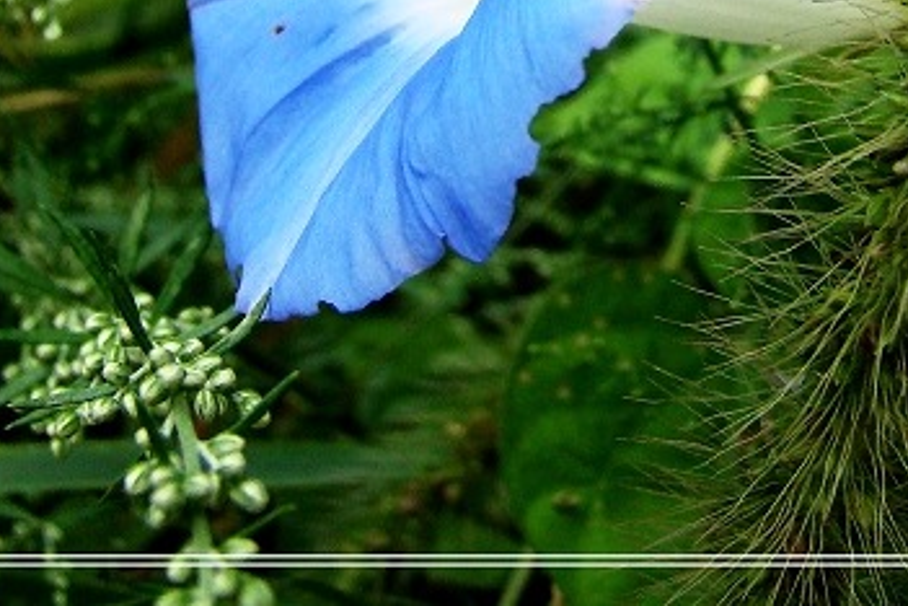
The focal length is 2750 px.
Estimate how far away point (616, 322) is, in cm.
23.9
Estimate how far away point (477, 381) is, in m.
0.252
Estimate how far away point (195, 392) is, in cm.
19.1
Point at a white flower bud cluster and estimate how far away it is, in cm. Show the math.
Position in the image: (148, 405)
Edges: (29, 322), (267, 495)
Size in pixels = sqrt((267 - 29)^2 + (495 - 322)^2) = 294 px
Actual size: about 2.0 cm
Depth = focal length * actual size / size in pixels = 2750 * 2.0 / 294 = 18.7 cm
